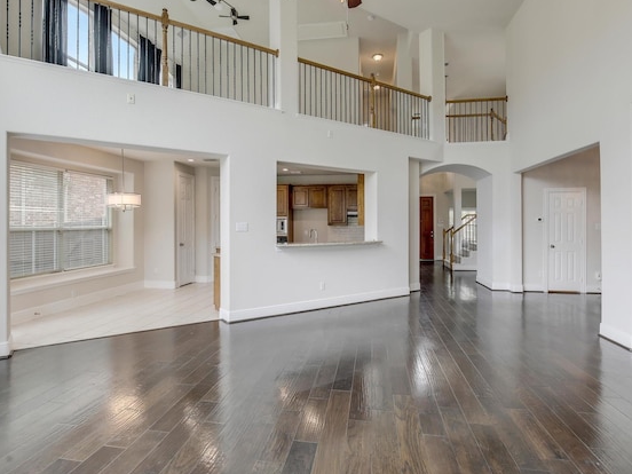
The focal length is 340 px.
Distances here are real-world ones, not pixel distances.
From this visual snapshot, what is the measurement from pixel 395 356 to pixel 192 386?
1.87 m

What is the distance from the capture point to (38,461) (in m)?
1.86

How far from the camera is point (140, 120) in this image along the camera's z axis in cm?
382

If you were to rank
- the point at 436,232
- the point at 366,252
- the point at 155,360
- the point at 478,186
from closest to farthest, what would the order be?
1. the point at 155,360
2. the point at 366,252
3. the point at 478,186
4. the point at 436,232

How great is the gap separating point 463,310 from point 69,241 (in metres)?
6.38

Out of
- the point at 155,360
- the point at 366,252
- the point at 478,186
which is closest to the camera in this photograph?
the point at 155,360

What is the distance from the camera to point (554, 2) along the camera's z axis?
4.81m

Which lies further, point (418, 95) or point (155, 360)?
point (418, 95)

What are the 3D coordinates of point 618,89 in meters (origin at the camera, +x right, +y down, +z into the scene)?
(3.18, -1.55, 3.61)

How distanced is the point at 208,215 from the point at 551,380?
6.94m

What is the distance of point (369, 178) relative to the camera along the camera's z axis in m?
6.02

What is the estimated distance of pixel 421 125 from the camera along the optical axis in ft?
22.4

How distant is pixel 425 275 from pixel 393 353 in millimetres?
5858

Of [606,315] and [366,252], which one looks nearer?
[606,315]

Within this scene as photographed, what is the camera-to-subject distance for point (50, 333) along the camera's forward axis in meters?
4.05

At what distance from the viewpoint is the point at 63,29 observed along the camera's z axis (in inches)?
170

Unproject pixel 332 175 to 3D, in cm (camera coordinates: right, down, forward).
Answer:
(42, -158, 874)

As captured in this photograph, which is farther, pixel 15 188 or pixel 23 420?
pixel 15 188

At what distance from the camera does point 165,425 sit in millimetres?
2203

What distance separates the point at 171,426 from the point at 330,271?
348 centimetres

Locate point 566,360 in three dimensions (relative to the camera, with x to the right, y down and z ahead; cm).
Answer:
(239, 117, 340)

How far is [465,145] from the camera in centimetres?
680

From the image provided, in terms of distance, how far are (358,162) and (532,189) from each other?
366 centimetres
